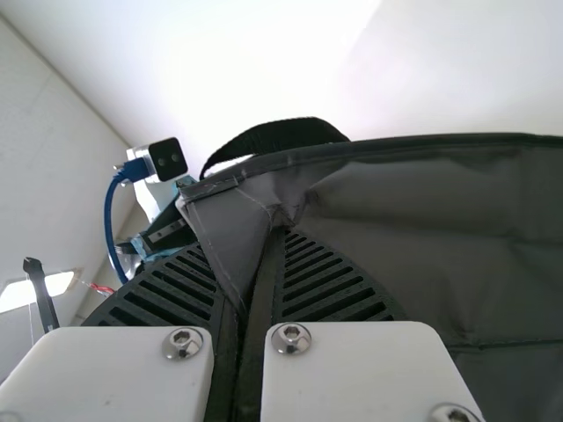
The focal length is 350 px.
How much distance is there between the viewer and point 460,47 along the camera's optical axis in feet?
1.606

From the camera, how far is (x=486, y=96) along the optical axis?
519 mm

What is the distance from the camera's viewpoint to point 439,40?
50.0cm

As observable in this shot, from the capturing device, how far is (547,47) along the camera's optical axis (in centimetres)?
41.7

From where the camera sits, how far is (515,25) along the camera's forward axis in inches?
16.68

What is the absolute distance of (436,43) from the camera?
1.666 feet

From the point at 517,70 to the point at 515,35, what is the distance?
5.0 centimetres

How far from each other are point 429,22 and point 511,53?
4.62 inches

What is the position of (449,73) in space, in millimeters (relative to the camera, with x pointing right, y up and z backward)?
(259, 213, -532)

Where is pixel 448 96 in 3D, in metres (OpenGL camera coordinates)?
(0.272, 0.187, -0.562)

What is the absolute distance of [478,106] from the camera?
21.34 inches

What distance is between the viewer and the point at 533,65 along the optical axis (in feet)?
1.453

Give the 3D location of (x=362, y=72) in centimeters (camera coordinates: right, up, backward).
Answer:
(14.8, 25.2, -62.9)

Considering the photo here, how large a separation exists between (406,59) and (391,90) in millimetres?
73

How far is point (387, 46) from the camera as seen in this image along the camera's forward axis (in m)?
0.562
